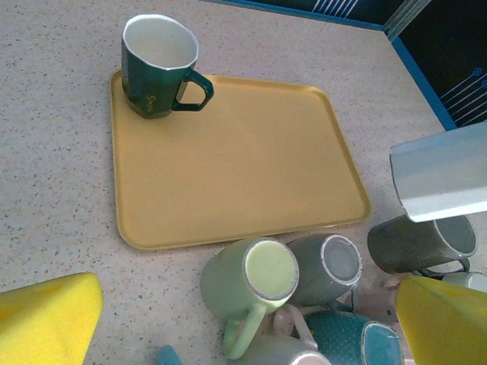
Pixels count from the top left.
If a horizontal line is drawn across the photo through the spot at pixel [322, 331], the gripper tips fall above it.
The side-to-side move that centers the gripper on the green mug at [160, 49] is 0.11 meters to the left.
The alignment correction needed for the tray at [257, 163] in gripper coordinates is 0.01 meters to the right and 0.10 meters down.
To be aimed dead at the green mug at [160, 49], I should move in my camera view up.
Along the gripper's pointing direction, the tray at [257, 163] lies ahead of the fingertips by 0.34 meters.
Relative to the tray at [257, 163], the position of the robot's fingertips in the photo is lower.
